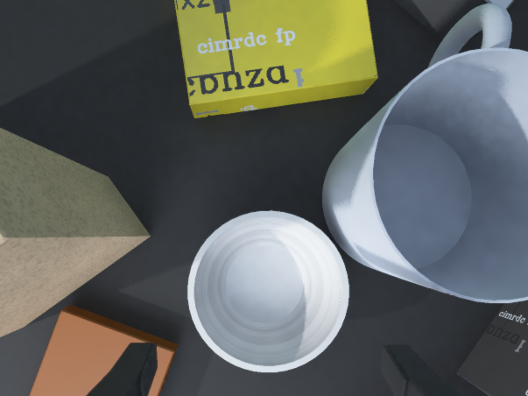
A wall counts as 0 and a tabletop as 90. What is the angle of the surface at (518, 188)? About 2 deg.
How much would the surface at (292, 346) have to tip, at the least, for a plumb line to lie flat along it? About 24 deg.
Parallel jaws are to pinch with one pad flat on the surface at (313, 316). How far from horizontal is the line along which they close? About 32 deg.
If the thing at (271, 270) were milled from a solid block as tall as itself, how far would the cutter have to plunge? About 3.0cm.
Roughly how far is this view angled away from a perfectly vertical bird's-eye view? About 6 deg.
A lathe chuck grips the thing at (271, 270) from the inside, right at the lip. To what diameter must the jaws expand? About 7.5cm.
